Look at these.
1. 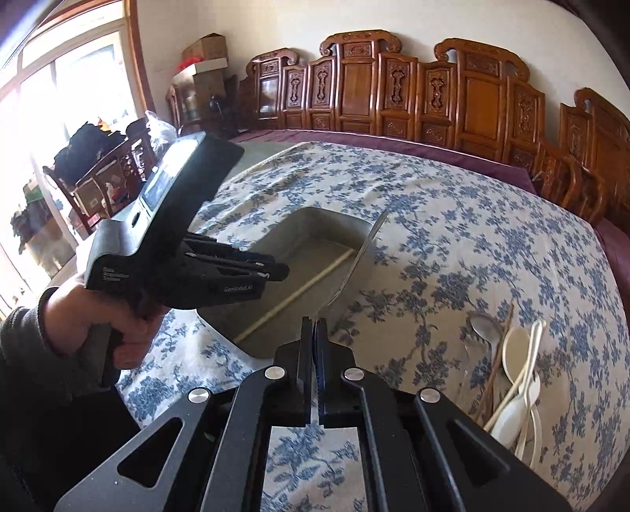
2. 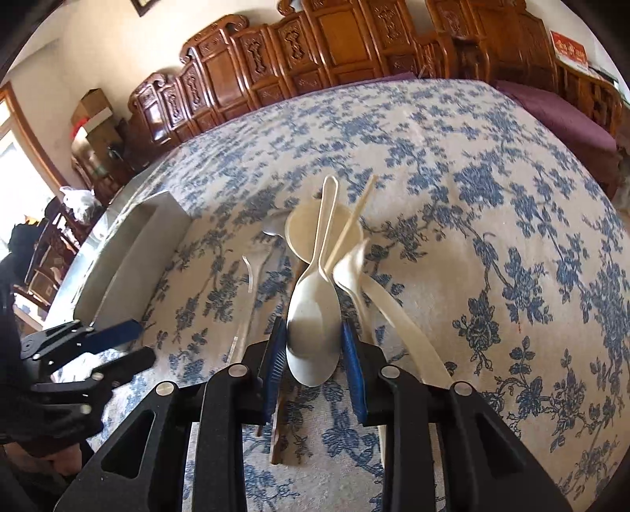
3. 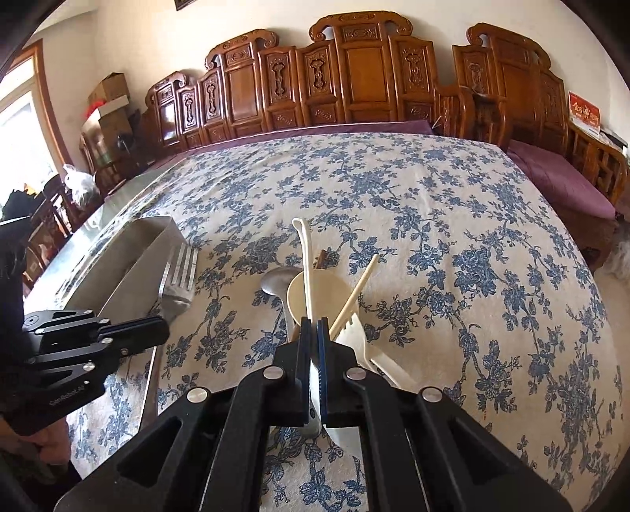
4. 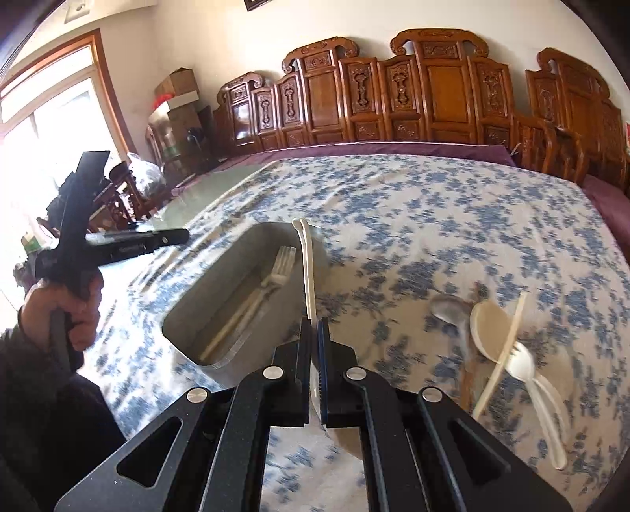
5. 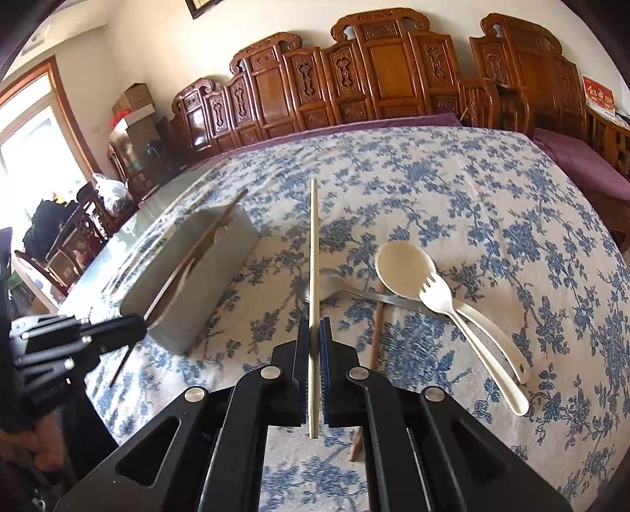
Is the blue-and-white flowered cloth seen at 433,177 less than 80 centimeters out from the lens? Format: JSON {"estimate": true}
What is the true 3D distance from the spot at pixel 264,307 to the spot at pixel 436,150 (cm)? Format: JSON {"estimate_cm": 42.9}
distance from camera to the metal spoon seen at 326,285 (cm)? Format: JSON {"estimate_cm": 23.5}
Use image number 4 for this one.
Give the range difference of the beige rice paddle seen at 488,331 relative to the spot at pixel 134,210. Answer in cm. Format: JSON {"estimate_cm": -111.6}
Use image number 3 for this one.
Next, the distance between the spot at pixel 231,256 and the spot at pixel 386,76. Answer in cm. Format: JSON {"estimate_cm": 116.5}
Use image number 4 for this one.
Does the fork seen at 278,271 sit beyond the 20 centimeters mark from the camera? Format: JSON {"estimate": true}
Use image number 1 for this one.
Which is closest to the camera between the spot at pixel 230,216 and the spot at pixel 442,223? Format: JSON {"estimate": "spot at pixel 442,223"}
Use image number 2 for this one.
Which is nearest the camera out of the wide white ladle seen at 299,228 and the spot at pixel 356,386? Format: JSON {"estimate": "spot at pixel 356,386"}
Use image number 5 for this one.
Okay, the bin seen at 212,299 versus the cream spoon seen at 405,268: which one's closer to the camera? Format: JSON {"estimate": "cream spoon"}
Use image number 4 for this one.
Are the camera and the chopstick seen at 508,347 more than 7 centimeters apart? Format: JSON {"estimate": true}
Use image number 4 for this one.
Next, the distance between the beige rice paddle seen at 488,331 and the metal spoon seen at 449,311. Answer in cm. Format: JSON {"estimate_cm": 5.5}
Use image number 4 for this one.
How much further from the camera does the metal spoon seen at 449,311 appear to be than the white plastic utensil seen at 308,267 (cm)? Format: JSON {"estimate_cm": 7.4}
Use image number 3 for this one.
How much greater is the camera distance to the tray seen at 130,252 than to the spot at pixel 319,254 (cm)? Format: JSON {"estimate_cm": 4.8}
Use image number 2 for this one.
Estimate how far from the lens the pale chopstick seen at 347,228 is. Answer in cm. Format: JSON {"estimate_cm": 16.7}
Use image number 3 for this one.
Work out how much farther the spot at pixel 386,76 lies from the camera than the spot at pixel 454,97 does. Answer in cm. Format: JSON {"estimate_cm": 33.3}
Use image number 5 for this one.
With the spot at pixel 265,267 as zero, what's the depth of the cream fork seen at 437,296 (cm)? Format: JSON {"estimate_cm": -12.0}
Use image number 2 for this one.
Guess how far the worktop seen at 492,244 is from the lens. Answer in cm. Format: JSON {"estimate_cm": 14.2}
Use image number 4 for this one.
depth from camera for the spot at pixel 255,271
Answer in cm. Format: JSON {"estimate_cm": 34.5}
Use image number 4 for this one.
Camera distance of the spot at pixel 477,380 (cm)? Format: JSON {"estimate_cm": 15.8}
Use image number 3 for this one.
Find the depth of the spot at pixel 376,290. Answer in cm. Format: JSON {"estimate_cm": 20.8}
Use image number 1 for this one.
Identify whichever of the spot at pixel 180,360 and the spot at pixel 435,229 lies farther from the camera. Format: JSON {"estimate": "spot at pixel 435,229"}
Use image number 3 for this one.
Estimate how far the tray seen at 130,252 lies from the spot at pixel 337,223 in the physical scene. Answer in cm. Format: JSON {"estimate_cm": 31.8}
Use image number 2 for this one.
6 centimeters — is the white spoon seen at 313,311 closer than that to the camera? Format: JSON {"estimate": false}
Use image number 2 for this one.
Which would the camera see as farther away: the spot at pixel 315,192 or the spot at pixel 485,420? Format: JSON {"estimate": "spot at pixel 315,192"}
